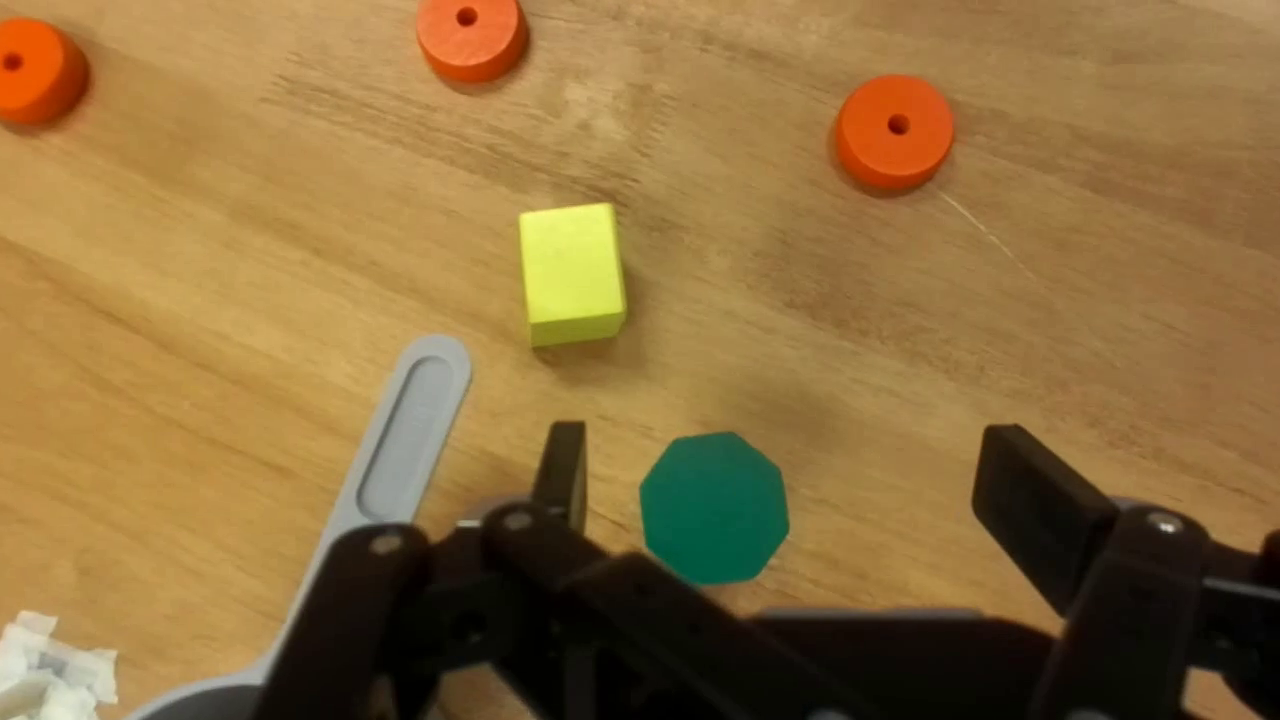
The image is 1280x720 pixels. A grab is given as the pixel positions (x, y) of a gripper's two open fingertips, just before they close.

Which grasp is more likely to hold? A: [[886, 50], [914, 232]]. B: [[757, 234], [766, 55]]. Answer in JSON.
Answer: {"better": "A", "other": "misses"}

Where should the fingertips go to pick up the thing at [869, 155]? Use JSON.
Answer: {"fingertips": [[809, 99], [971, 182]]}

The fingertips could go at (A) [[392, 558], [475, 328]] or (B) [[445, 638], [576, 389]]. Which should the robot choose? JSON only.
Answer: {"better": "A", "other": "slips"}

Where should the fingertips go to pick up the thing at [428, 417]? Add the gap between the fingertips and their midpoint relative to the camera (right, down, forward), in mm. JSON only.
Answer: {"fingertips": [[350, 554], [513, 333]], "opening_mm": 75, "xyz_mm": [-58, 22, 204]}

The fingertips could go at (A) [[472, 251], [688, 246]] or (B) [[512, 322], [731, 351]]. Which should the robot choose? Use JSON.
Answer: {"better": "A", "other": "blocked"}

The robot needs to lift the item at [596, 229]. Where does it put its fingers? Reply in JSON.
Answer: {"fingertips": [[502, 291], [659, 281]]}

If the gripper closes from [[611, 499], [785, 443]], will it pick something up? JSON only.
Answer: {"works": true}

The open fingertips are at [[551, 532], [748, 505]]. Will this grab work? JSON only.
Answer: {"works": false, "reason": "finger_hits_object"}

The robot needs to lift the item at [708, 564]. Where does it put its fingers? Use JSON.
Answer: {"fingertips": [[711, 407], [712, 611]]}

